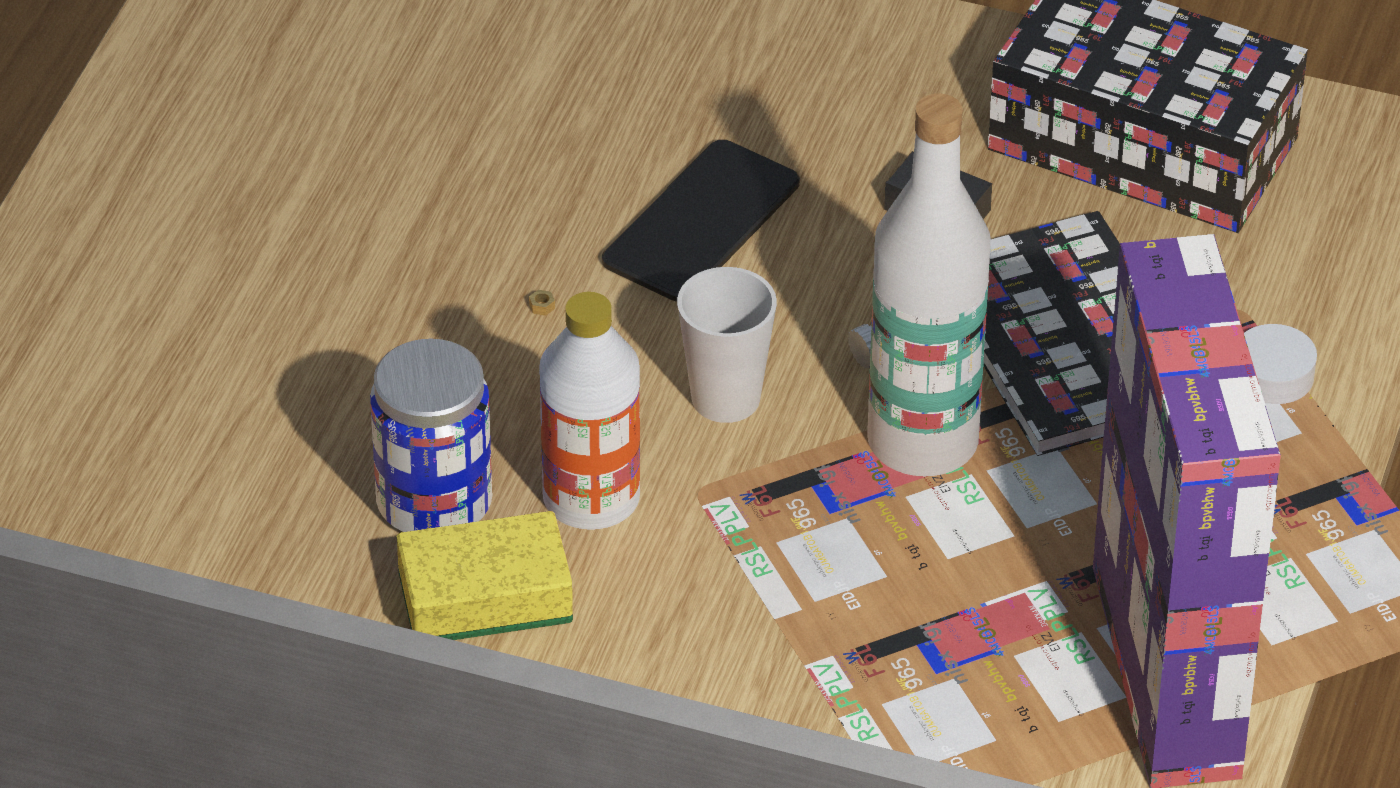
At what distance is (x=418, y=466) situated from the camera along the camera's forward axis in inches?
137.08

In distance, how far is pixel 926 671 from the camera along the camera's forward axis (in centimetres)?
345.5

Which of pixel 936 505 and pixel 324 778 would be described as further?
pixel 936 505

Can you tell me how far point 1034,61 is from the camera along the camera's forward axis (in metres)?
3.744

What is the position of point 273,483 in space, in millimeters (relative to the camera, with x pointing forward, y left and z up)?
(3572, 288, -60)

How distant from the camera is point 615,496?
11.572ft

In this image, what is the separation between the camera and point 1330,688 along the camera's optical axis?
4511 mm

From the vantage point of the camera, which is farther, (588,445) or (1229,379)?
(588,445)

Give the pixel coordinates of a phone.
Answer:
(700, 218)

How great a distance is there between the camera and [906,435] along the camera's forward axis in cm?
355.4

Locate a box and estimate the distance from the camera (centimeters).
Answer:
(1184,509), 320.0 centimeters

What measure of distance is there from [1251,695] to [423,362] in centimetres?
58.9

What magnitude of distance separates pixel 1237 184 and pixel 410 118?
600mm

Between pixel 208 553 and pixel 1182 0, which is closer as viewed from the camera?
pixel 208 553

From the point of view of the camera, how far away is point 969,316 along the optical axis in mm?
3484

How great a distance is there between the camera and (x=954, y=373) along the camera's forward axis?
3.514 m

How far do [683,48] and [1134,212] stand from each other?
365 millimetres

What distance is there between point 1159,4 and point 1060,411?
355mm

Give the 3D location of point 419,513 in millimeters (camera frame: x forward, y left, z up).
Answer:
(3514, 186, -79)
